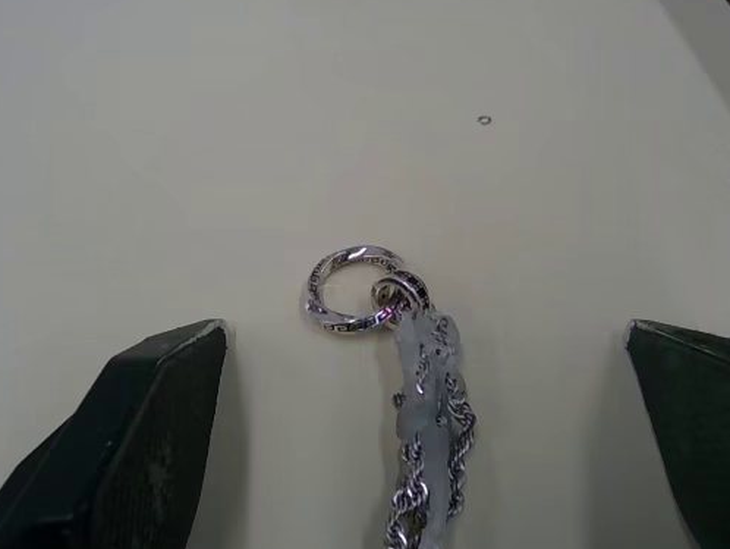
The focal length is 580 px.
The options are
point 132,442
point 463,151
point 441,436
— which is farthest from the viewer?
point 463,151

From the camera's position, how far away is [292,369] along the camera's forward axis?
0.327 feet

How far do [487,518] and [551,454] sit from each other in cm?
1.5

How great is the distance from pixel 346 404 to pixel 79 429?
43mm

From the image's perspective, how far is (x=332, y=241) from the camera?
4.55 inches

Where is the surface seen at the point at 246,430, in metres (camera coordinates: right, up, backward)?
(-0.019, -0.025, -0.093)

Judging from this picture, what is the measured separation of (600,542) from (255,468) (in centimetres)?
5.2

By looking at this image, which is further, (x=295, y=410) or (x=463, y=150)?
(x=463, y=150)

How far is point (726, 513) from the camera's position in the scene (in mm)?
71

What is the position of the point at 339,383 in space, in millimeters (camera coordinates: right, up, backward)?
(-4, -18, -97)

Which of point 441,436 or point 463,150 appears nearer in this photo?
point 441,436

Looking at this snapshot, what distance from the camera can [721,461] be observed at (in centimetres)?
7.2

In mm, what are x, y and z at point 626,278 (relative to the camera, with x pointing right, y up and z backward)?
(50, -1, -108)

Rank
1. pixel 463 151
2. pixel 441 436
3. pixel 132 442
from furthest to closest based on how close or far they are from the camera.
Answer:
pixel 463 151 → pixel 441 436 → pixel 132 442

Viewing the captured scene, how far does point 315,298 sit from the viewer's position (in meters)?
0.105

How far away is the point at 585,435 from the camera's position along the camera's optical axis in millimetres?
91

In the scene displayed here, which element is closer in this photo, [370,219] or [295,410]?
[295,410]

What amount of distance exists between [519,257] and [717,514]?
0.054 metres

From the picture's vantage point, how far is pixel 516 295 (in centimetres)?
10.7

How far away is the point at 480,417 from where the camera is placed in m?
0.093

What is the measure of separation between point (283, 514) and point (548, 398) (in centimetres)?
4.6

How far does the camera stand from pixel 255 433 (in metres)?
0.093
